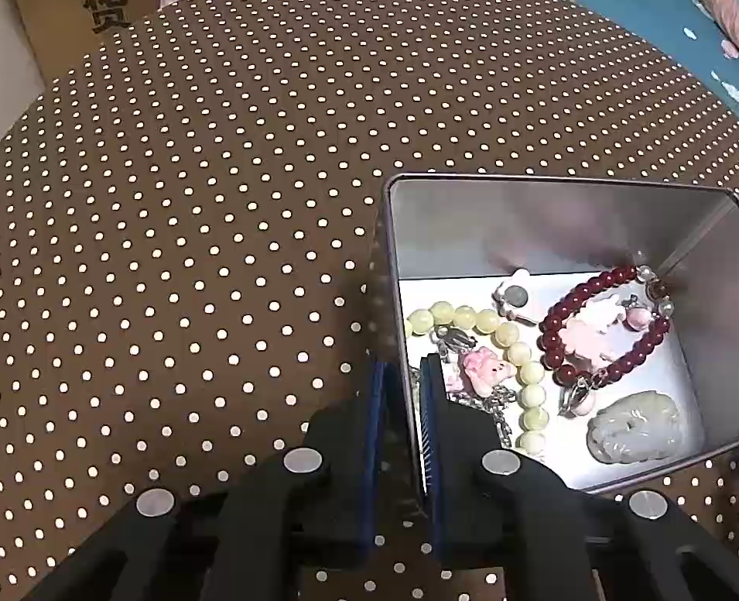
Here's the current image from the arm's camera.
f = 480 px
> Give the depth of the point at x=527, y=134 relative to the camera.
~0.244 m
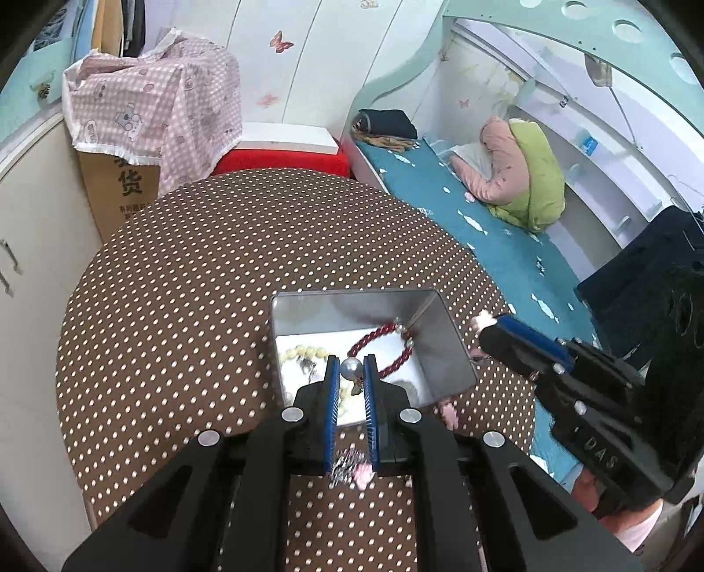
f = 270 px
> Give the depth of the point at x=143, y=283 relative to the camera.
~0.219 m
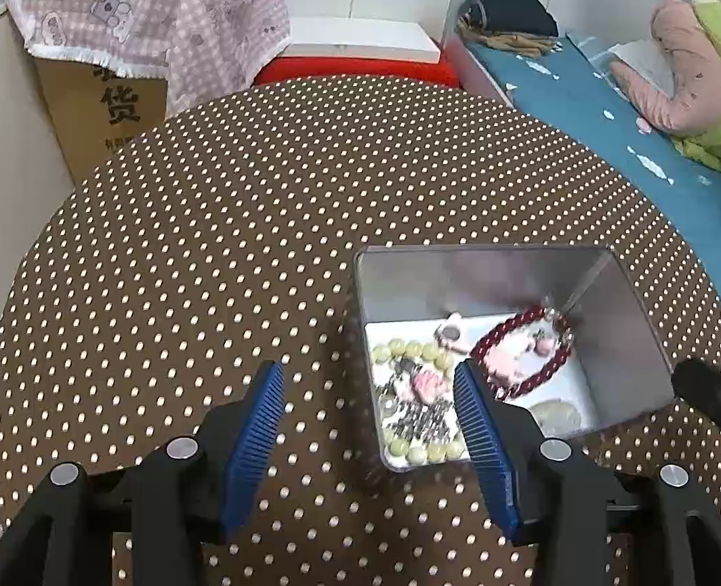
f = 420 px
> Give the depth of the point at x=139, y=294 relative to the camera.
~0.232 m
